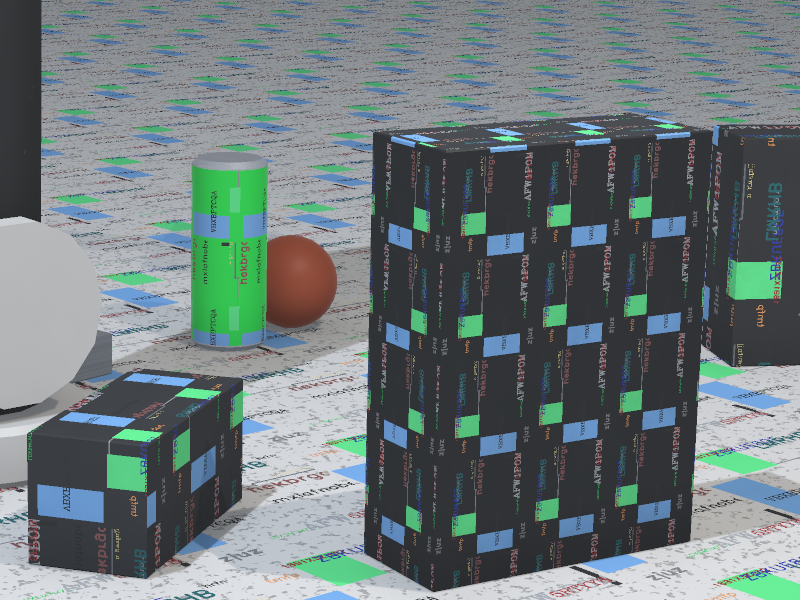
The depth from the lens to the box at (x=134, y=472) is 115 cm.
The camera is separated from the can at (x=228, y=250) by 159 cm.
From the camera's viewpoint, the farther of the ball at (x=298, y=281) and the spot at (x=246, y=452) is the ball at (x=298, y=281).
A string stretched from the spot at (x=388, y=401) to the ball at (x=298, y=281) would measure 49 cm.
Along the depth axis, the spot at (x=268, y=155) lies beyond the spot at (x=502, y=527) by 127 cm.
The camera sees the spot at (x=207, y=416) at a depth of 122 cm.
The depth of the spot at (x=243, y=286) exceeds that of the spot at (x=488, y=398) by 46 cm.
